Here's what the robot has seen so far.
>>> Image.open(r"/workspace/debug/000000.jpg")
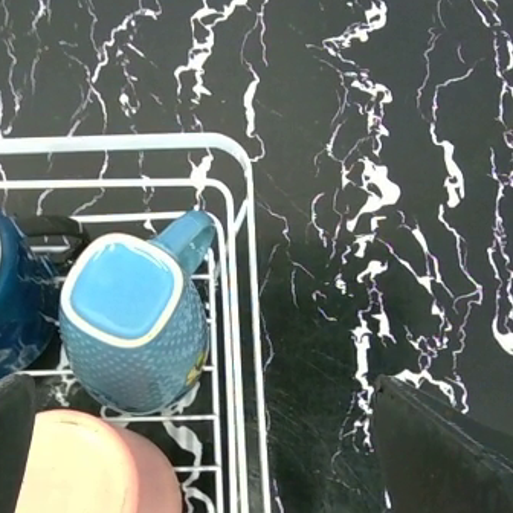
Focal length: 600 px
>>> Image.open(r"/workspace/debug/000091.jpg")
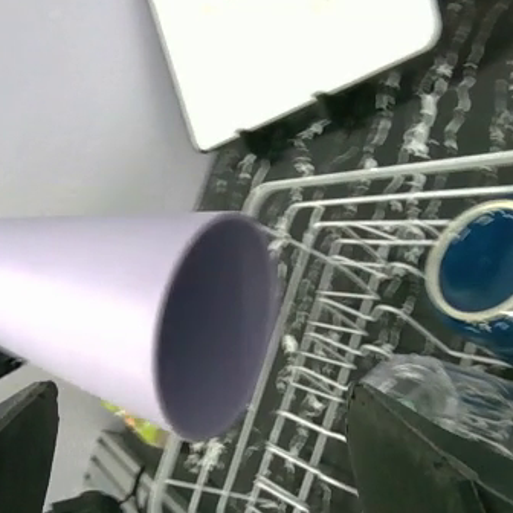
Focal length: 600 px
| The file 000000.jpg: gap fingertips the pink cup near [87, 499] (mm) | 89 |
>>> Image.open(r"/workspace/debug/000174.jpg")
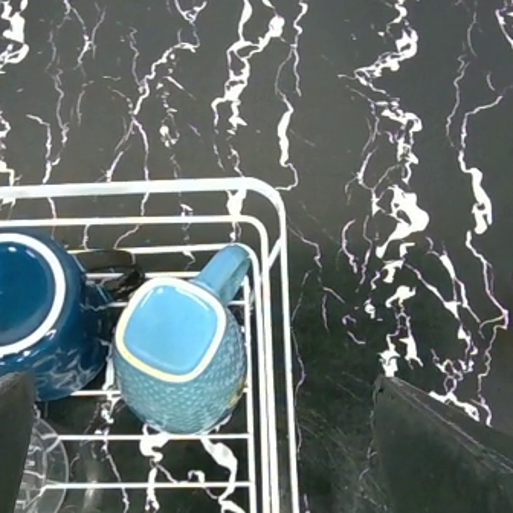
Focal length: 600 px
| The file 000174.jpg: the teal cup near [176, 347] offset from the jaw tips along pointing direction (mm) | 94 |
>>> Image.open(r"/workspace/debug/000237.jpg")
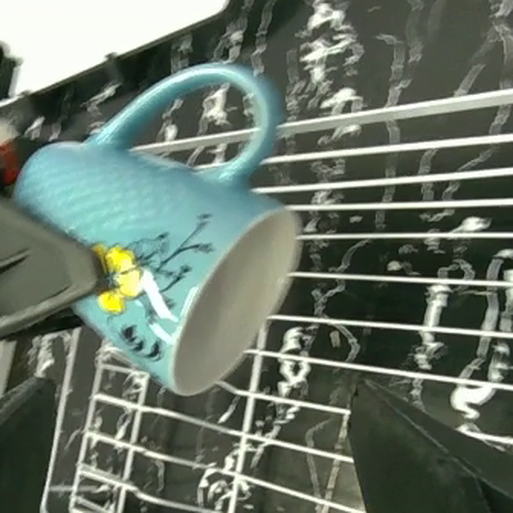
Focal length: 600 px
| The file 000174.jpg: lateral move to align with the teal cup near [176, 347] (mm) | 11 left |
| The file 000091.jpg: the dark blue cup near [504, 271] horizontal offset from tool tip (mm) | 161 right |
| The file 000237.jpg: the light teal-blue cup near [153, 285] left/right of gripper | left |
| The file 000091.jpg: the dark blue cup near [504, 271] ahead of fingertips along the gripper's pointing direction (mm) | 138 |
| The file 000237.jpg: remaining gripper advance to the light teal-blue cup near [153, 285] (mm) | 57 |
